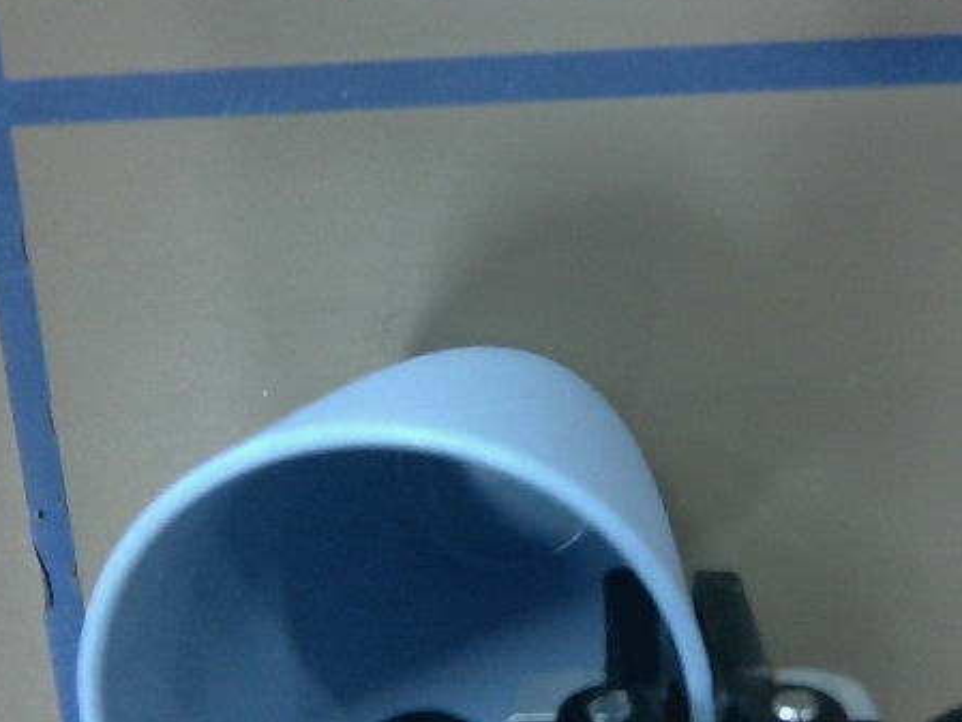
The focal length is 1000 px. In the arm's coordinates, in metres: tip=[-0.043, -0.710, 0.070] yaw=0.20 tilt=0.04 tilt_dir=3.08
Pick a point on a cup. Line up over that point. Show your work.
Cup: at (403, 547)
Going straight down, the gripper lands at: (676, 636)
Gap right in the picture ~ -0.059 m
Gap up in the picture ~ -0.005 m (measured in the arm's xy plane; from this camera angle, the point appears above the landing spot)
Picture right, in the arm's axes = (cos(yaw), sin(yaw)) = (cos(0.20), sin(0.20)) = (0.980, 0.199)
Picture up, in the arm's axes = (-sin(yaw), cos(yaw)) = (-0.199, 0.980)
Move = gap right * picture right + gap up * picture up = -0.059 * (0.980, 0.199) + (-0.005) * (-0.199, 0.980) = (-0.057, -0.017) m
New position = tip + move = (-0.043, -0.710) + (-0.057, -0.017) = (-0.100, -0.727) m
Length of the move = sqrt((-0.057)**2 + (-0.017)**2) = 0.059 m
Lined up before moving (within 0.02 m)? 0.059 >= 0.02, so no
